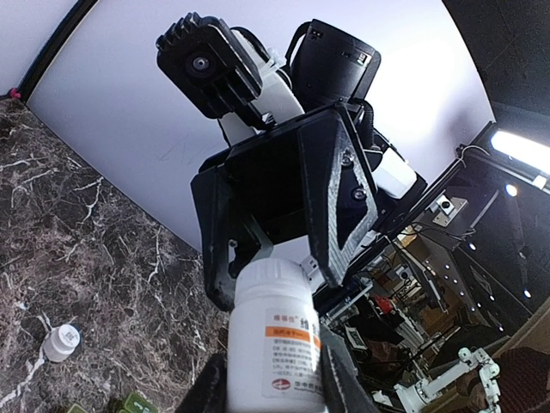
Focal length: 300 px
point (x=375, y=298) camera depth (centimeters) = 359
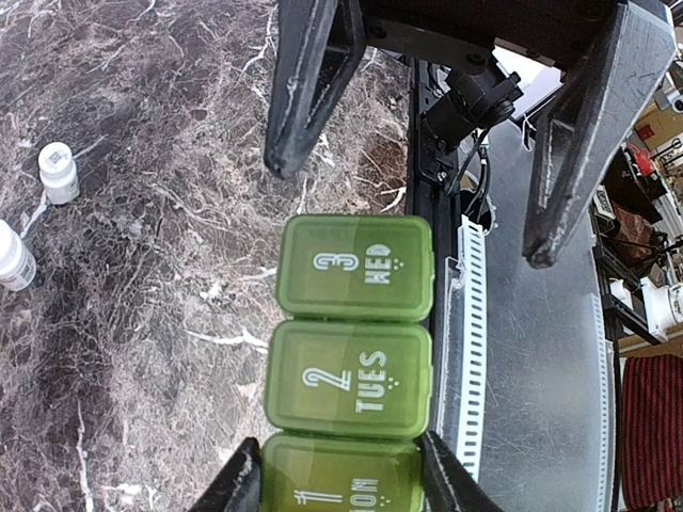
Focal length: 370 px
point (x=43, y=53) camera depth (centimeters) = 26
